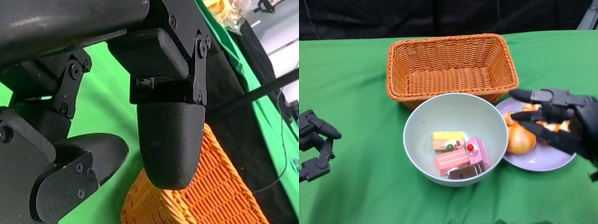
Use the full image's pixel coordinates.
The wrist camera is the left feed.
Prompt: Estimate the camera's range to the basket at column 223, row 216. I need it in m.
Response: 0.477 meters

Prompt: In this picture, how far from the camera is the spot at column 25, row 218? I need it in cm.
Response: 9.2 centimeters

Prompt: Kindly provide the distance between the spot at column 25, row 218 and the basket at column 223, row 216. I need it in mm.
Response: 423 millimeters

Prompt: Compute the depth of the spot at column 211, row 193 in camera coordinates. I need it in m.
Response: 0.474 meters

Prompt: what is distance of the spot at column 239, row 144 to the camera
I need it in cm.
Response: 92.6 centimeters

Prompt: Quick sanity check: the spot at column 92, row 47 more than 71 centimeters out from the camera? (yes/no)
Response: no

